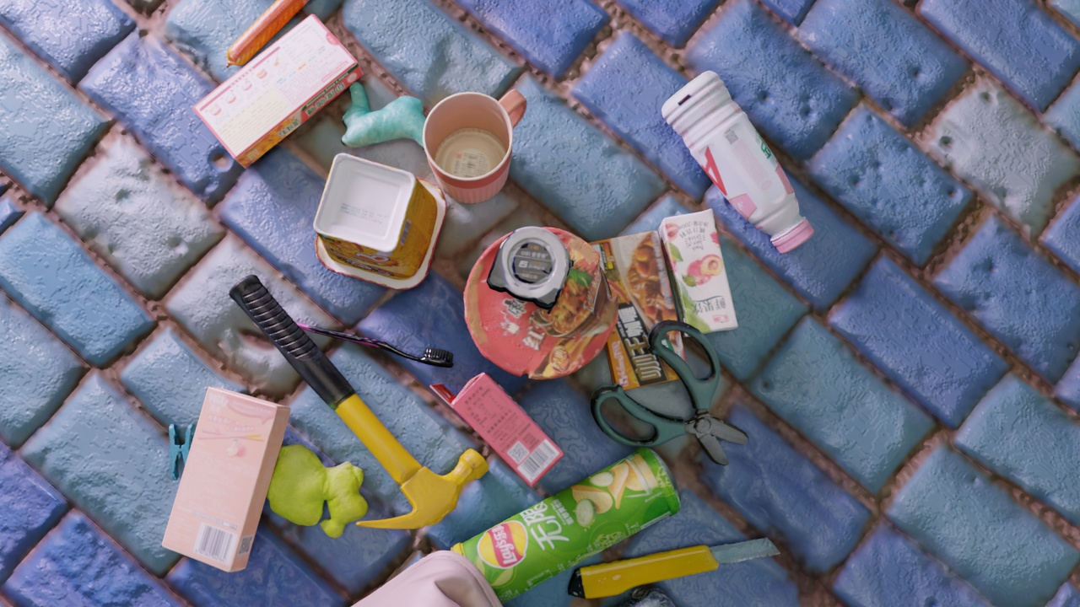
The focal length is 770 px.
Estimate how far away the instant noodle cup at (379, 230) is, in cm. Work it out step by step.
Opposite edges: (318, 205), (437, 240)
Real span across the line of sight ≈ 11.7 cm
Apparent span = √((437 − 318)² + (240 − 205)²) = 124 px
Distance from the camera = focal length × real span / apparent span = 770 × 11.7 / 124 = 72.7 cm
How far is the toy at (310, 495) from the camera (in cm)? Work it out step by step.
Opposite edges: (272, 474), (367, 510)
Real span across the line of sight ≈ 9.8 cm
Apparent span = √((367 − 272)² + (510 − 474)²) = 102 px
Distance from the camera = focal length × real span / apparent span = 770 × 9.8 / 102 = 74.0 cm
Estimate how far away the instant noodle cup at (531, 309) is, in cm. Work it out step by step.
Opposite edges: (463, 305), (616, 305)
Real span across the line of sight ≈ 14.6 cm
Apparent span = 616 − 463 = 153 px
Distance from the camera = focal length × real span / apparent span = 770 × 14.6 / 153 = 73.5 cm
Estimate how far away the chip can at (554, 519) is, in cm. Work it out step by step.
Opposite edges: (479, 571), (670, 472)
Real span across the line of sight ≈ 20.6 cm
Apparent span = √((670 − 479)² + (571 − 472)²) = 215 px
Distance from the camera = focal length × real span / apparent span = 770 × 20.6 / 215 = 73.8 cm
